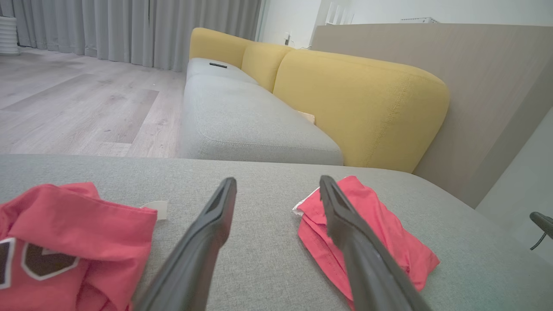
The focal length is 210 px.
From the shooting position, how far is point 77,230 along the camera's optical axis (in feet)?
0.463

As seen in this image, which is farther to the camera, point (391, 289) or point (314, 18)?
point (314, 18)

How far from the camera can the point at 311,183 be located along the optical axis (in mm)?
416

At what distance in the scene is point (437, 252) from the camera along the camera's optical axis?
1.054ft

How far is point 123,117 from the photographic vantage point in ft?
4.424

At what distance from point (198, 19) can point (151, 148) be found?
282.5cm

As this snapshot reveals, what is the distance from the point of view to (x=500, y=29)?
2.142ft

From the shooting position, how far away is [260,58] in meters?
1.959

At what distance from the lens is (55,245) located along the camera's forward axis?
0.126 m

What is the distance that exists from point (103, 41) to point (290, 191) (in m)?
3.778

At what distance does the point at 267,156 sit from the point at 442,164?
704mm

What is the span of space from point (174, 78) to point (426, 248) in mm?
3132

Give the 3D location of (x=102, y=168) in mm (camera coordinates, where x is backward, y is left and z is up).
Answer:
(-321, 272, -5)

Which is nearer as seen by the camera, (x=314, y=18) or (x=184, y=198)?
(x=184, y=198)

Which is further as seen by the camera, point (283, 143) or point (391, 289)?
point (283, 143)

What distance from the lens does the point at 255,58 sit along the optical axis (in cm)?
209.2

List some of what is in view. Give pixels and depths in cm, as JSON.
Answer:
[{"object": "folded garment", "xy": [388, 229], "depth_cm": 26.8}, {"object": "yellow backrest", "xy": [363, 108], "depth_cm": 80.4}, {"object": "jersey", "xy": [78, 224], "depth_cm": 14.3}]

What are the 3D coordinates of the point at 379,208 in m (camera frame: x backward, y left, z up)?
(-0.297, -0.145, -0.062)
